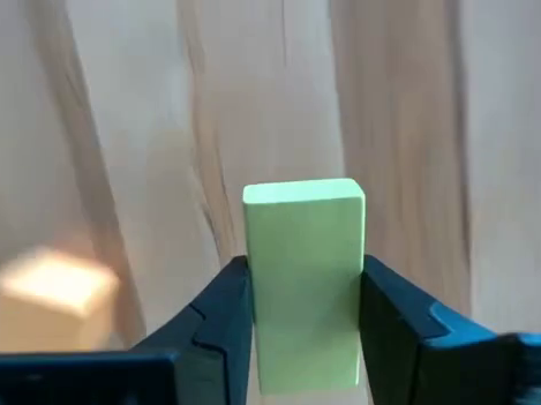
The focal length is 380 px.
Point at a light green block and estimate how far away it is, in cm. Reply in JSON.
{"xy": [305, 215], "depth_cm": 8.9}
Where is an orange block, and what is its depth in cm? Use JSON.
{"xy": [53, 295], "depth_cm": 13.2}
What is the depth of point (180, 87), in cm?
13.4
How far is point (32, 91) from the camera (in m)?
0.14
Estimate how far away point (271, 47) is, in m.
0.13
